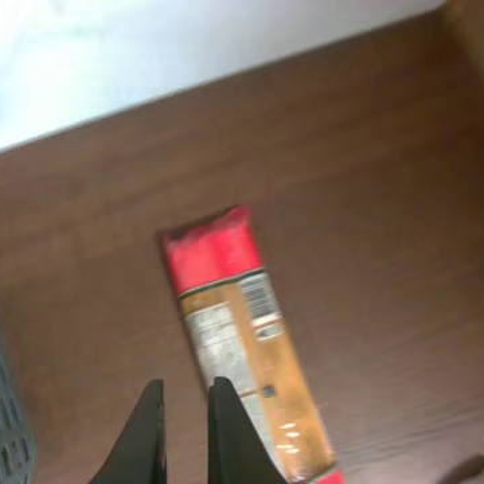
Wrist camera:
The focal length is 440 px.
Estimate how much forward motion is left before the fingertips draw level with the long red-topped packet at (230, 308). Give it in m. The long red-topped packet at (230, 308) is 0.264 metres ahead.
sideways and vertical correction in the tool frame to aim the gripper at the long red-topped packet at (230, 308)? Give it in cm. The alignment correction needed for the long red-topped packet at (230, 308) in the end effector's frame is 3.0 centimetres to the right and 15.0 centimetres down.
